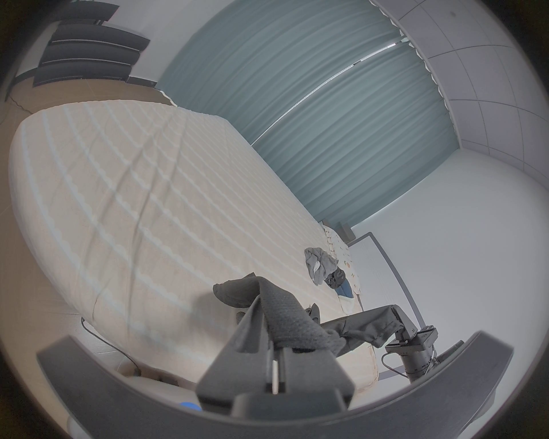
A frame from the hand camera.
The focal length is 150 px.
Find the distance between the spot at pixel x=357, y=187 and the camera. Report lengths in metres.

Estimated at 1.68 metres.

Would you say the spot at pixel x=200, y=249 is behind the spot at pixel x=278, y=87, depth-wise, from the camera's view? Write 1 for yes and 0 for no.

0

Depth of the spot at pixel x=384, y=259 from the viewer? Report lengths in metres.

1.25 metres.

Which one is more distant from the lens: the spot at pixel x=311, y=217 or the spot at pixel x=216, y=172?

The spot at pixel x=311, y=217 is more distant.

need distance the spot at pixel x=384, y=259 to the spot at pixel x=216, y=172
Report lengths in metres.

1.63 metres

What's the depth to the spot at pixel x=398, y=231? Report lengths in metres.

I'd estimate 1.35 metres.

